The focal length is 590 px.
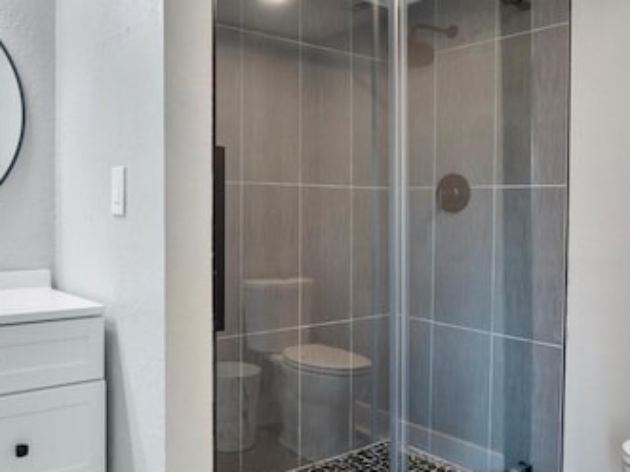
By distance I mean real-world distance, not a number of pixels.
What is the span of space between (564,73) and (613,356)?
3.58ft

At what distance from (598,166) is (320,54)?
44.2 inches

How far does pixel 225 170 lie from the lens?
1.95 meters

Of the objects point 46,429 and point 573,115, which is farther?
point 573,115

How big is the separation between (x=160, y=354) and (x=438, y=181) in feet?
4.41

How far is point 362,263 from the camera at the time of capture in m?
2.18

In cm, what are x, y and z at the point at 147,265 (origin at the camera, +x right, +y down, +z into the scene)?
(-41, 7, 140)

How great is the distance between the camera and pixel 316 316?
219 centimetres

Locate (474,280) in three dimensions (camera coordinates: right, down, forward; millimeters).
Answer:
(628, 175, 2432)

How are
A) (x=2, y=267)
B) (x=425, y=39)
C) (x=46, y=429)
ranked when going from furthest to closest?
(x=425, y=39)
(x=2, y=267)
(x=46, y=429)

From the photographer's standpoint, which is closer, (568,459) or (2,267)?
(2,267)

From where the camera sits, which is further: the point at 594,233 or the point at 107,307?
the point at 594,233

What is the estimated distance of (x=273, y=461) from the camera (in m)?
2.13

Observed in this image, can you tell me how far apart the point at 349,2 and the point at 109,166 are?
1065 millimetres

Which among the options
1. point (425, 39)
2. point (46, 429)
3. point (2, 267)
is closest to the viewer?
point (46, 429)

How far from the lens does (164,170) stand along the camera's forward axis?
4.34 feet

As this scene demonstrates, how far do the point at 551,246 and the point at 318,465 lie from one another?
124 centimetres

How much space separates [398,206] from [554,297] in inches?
31.5

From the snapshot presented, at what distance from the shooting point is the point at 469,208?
2.40 meters

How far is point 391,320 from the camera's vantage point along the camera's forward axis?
85.1 inches

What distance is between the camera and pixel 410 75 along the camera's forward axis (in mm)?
2154

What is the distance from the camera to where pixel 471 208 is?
241 cm

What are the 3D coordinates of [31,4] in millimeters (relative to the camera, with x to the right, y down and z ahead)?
(-950, -775, 1886)
